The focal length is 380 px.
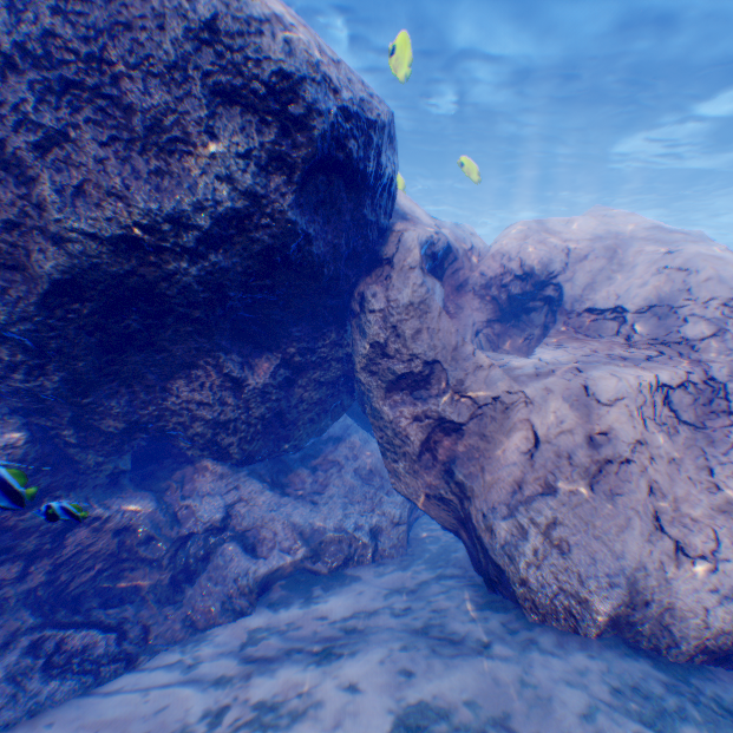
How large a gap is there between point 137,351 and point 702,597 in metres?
6.12

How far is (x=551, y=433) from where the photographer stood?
4.40m

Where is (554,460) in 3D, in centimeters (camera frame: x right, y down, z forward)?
(211, 106, 428)

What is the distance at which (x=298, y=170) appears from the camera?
358 cm

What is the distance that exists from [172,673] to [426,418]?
3.92m

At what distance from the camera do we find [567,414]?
4416mm

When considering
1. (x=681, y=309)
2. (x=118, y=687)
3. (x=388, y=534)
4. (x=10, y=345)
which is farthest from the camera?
(x=388, y=534)

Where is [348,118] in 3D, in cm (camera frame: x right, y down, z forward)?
(-17, -239, 363)

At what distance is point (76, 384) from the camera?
154 inches

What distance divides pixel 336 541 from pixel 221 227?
16.1 feet

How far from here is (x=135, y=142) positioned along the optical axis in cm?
311

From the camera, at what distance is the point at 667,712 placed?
2963 millimetres

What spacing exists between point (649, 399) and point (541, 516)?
6.24 ft

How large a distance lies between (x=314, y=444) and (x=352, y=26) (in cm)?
1261

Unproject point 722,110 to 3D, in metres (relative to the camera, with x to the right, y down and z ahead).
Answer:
(12.87, -9.26, 13.70)

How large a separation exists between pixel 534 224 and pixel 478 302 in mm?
1862

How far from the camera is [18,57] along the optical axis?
110 inches

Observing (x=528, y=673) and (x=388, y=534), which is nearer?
(x=528, y=673)

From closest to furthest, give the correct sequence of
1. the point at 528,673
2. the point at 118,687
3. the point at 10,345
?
1. the point at 528,673
2. the point at 10,345
3. the point at 118,687

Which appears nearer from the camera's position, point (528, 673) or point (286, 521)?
point (528, 673)

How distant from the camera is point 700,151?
16.9 meters

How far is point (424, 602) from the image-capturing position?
4.34 metres

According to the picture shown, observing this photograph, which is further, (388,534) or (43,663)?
(388,534)
